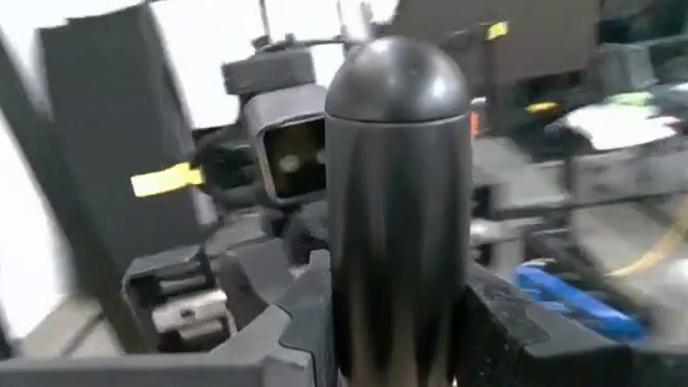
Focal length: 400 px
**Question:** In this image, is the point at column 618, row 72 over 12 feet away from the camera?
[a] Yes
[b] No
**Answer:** [b]

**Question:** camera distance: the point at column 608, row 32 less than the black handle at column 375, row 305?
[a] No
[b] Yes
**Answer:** [a]

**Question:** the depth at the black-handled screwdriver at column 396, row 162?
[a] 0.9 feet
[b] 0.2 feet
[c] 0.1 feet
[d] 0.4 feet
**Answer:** [b]

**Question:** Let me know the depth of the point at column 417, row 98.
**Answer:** 0.2 feet.

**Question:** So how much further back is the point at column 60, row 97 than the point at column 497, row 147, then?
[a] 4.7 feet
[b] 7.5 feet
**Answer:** [a]

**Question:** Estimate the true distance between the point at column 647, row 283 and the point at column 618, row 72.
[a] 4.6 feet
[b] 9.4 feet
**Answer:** [a]

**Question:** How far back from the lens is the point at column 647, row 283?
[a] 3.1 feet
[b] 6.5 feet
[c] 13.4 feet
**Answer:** [b]

